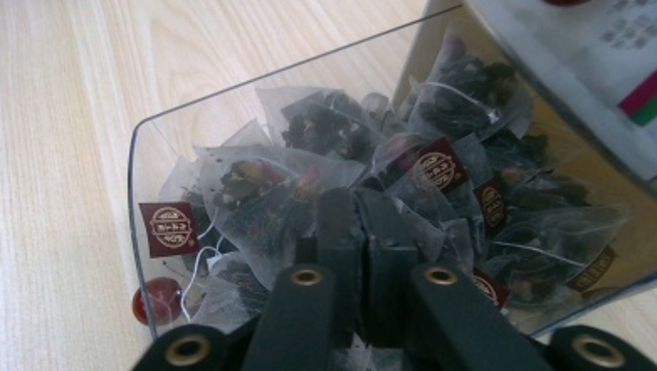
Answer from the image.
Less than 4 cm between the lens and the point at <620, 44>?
No
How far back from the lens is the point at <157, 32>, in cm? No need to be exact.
Roughly 25 cm
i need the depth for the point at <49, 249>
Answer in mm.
Roughly 165 mm
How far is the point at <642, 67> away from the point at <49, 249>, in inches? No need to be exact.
Roughly 9 in
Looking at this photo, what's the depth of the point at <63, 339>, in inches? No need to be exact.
Roughly 6 in
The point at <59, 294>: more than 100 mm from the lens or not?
Yes
